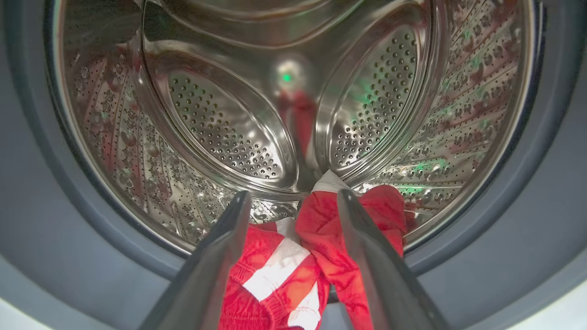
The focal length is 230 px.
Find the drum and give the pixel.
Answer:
(229, 128)

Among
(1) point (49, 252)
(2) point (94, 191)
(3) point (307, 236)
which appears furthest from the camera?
(3) point (307, 236)

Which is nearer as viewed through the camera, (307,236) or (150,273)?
(150,273)

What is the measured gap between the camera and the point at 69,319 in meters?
0.112

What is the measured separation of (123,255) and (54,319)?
5.5 centimetres

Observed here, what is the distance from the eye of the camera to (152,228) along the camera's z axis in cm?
19.1

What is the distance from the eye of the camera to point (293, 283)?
0.643ft

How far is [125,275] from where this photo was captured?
0.154 meters

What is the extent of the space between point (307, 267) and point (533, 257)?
16.1cm

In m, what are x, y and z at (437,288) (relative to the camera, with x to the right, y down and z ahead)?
(0.107, 0.097, 0.162)

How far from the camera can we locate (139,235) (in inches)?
7.03

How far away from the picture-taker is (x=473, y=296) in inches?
5.50

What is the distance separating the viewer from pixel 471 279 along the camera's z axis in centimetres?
14.5

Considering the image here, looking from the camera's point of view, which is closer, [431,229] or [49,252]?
[49,252]

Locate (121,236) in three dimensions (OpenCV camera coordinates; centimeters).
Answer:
(-13.1, 5.9, 16.3)

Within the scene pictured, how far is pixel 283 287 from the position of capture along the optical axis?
0.629 ft

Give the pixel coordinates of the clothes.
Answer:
[321,229]

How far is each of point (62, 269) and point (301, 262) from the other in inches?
6.80

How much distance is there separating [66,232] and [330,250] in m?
0.202

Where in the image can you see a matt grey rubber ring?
(527,238)
